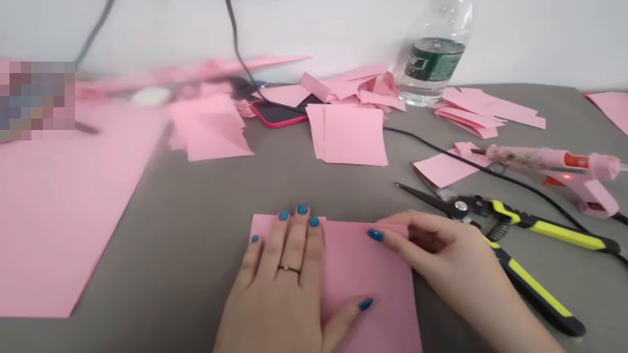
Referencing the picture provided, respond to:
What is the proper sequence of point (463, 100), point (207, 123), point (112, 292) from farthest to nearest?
point (463, 100)
point (207, 123)
point (112, 292)

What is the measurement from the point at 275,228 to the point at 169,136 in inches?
7.53

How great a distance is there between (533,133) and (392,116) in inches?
7.25

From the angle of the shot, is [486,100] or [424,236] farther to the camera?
[486,100]

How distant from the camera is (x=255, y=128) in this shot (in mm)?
371

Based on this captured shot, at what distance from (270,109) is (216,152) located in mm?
109

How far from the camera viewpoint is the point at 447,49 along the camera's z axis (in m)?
0.352

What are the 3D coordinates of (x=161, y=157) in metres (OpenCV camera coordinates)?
(-0.177, -0.028, 0.339)

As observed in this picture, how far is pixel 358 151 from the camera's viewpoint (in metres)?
0.362

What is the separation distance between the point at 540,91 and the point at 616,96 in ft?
0.414

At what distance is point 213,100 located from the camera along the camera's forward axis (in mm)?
360

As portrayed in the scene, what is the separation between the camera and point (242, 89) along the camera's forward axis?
0.412 m

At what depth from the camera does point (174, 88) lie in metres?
0.392

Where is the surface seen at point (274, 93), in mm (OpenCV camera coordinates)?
(-58, -161, 413)

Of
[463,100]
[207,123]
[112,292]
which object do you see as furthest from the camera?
[463,100]

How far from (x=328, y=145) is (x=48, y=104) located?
347 mm

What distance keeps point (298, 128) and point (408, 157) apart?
0.466ft

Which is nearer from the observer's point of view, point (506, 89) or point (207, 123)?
point (207, 123)

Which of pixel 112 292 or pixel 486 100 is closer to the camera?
pixel 112 292

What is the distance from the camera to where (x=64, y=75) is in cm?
31.0

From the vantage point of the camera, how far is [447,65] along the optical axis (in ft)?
1.145

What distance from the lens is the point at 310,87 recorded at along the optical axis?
41.5cm

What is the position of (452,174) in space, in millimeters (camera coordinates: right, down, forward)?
(156, -5, 355)
